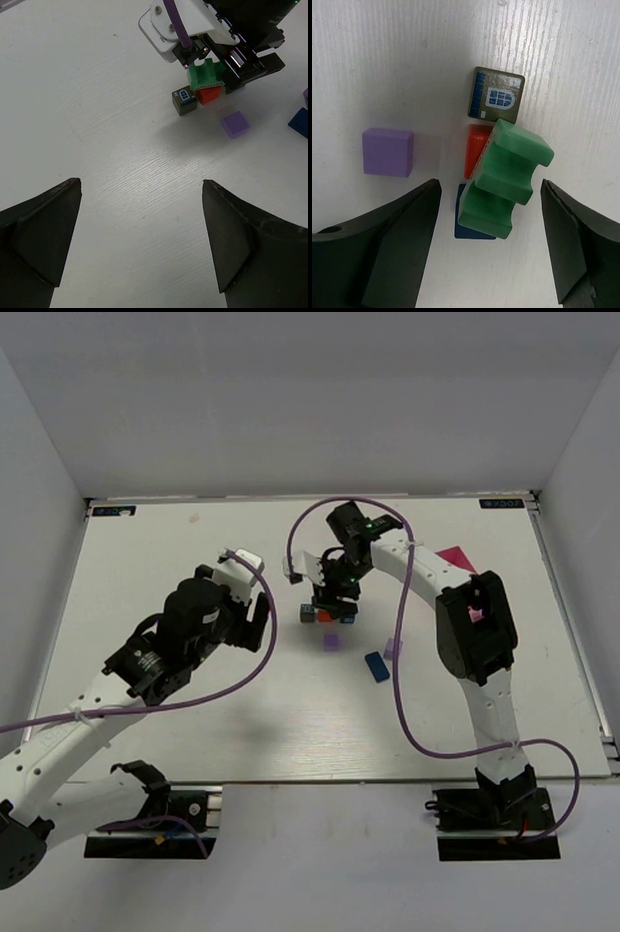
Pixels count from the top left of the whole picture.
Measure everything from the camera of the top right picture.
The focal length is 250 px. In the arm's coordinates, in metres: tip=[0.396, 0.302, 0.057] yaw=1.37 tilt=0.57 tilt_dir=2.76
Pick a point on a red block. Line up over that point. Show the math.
Red block: at (477, 150)
Where the gripper would land: (490, 185)
Offset right in the image: about -0.007 m
Offset up in the image: about 0.018 m
Image right, in the arm's axes = (cos(yaw), sin(yaw)) = (cos(1.37), sin(1.37)) = (0.199, 0.980)
Image up, in the arm's axes = (-sin(yaw), cos(yaw)) = (-0.980, 0.199)
Move = offset right * image right + offset up * image up = -0.007 * (0.199, 0.980) + 0.018 * (-0.980, 0.199) = (-0.019, -0.003) m
Goal = tip + move = (0.396, 0.302) + (-0.019, -0.003) = (0.377, 0.299) m
Distance to move = sqrt((-0.019)^2 + (-0.003)^2) = 0.019 m
Lined up before moving (within 0.02 m)? 0.019 < 0.02, so yes
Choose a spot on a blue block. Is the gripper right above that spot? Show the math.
Blue block: at (462, 232)
Where the gripper would land: (490, 185)
Offset right in the image: about -0.018 m
Offset up in the image: about -0.042 m
Image right, in the arm's axes = (cos(yaw), sin(yaw)) = (cos(1.37), sin(1.37)) = (0.199, 0.980)
Image up, in the arm's axes = (-sin(yaw), cos(yaw)) = (-0.980, 0.199)
Move = offset right * image right + offset up * image up = -0.018 * (0.199, 0.980) + (-0.042) * (-0.980, 0.199) = (0.038, -0.026) m
Goal = tip + move = (0.396, 0.302) + (0.038, -0.026) = (0.434, 0.276) m
Distance to move = sqrt(0.038^2 + (-0.026)^2) = 0.046 m
Lined up (within 0.02 m)? 0.046 >= 0.02, so no
